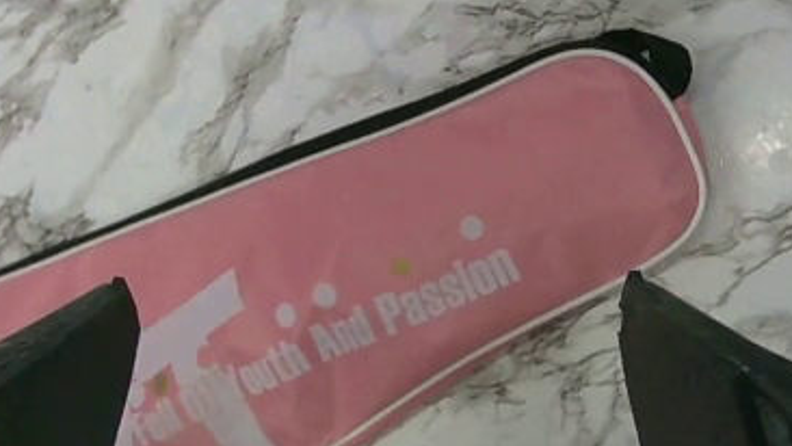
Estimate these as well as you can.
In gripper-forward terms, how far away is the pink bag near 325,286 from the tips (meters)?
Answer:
Around 0.140 metres.
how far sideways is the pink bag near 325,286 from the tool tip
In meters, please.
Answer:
Left: 0.032 metres.
